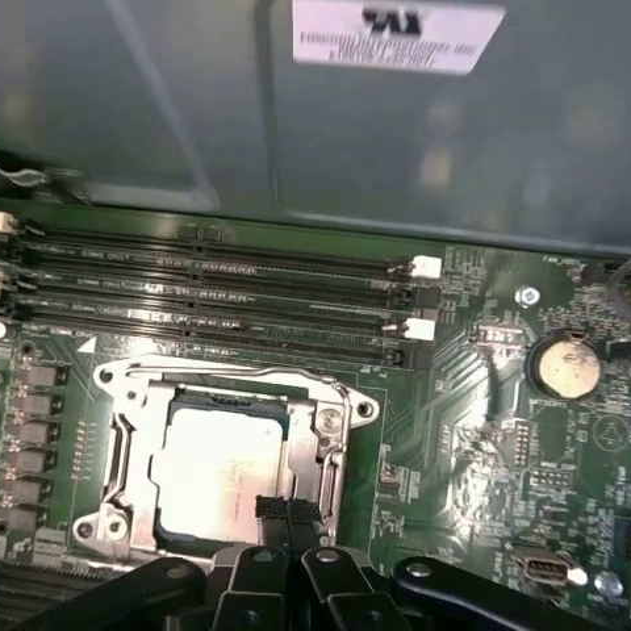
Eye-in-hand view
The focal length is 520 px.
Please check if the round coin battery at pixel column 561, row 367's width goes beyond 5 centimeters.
no

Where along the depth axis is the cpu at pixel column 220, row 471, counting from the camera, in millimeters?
178 millimeters from the camera.

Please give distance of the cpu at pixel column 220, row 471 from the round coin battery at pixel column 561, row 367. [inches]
Approximately 5 inches.

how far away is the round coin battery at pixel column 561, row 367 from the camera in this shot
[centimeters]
It's roughly 18 centimeters from the lens.

